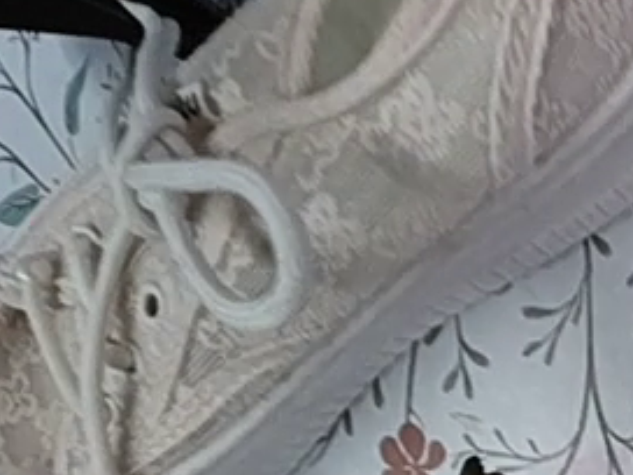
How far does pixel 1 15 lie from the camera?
0.193 metres

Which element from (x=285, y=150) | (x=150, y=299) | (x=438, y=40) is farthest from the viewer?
(x=150, y=299)

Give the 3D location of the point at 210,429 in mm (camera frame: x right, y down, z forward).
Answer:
(-21, 39, 157)

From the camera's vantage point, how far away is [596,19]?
0.377 feet

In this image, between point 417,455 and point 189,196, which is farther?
point 417,455

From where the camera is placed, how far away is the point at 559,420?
0.166m

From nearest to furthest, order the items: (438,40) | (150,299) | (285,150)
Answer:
1. (438,40)
2. (285,150)
3. (150,299)

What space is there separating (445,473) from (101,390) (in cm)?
7.9

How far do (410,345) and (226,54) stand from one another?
0.247 feet

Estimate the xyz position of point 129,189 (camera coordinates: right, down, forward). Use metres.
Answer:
(-0.038, -0.009, 0.157)

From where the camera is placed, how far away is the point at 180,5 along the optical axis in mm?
207

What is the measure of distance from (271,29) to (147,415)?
82mm

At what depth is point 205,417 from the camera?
15.4cm

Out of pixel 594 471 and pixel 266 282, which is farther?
pixel 594 471

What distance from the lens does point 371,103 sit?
0.414ft

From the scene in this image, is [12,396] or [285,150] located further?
[12,396]

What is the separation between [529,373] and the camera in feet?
0.563

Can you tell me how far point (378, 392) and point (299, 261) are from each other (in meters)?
0.076

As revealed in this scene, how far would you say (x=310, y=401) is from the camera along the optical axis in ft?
0.542

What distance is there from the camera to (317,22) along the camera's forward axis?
140 millimetres

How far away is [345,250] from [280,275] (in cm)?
1.3

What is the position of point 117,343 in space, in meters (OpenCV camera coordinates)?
(-0.042, 0.023, 0.164)

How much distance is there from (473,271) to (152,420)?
0.071m
